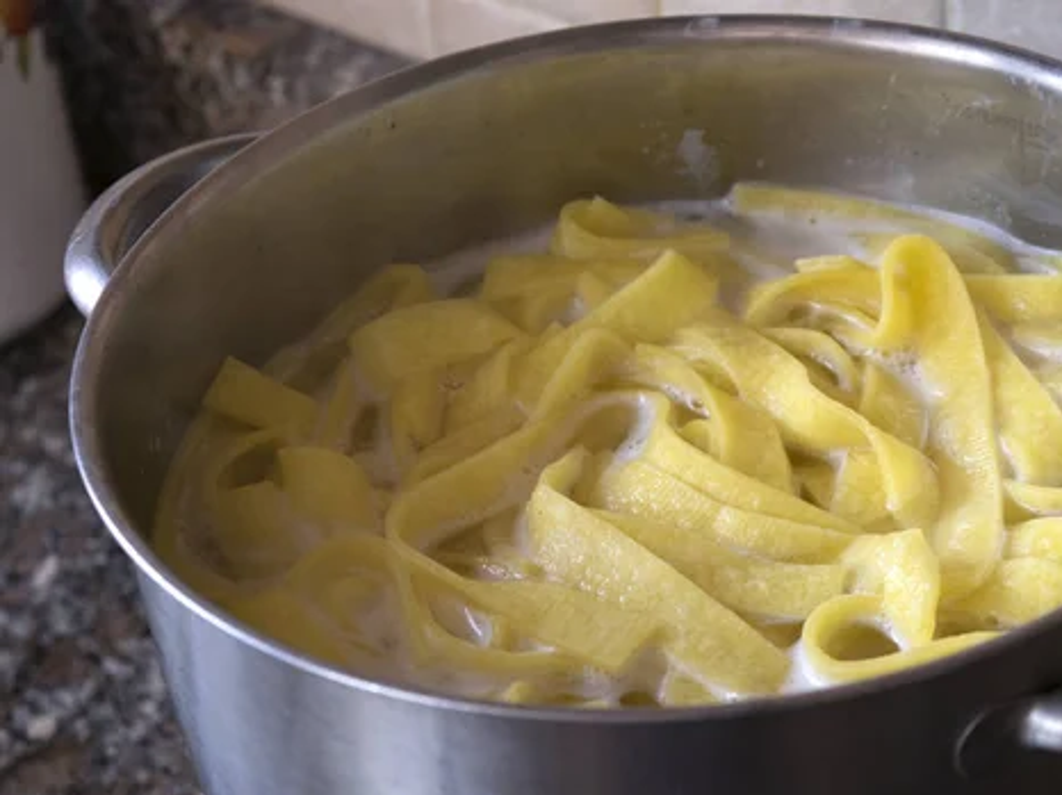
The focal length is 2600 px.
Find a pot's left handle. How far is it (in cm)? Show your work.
Position in the image: (135, 212)
Edge pixels: (67, 281), (254, 135)
Size in the image = √((254 − 67)² + (281 − 135)²) = 237 px
Real size ≈ 4.9 cm
Distance from the camera = focal length × real size ÷ size in the image = 2600 × 4.9 ÷ 237 = 53.8 cm
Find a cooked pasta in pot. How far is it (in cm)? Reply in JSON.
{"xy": [693, 459], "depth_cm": 53.7}
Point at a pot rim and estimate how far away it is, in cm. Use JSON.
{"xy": [682, 35], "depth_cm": 57.6}
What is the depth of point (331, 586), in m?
0.52
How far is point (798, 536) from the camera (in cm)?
52.0
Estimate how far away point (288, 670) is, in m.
0.41
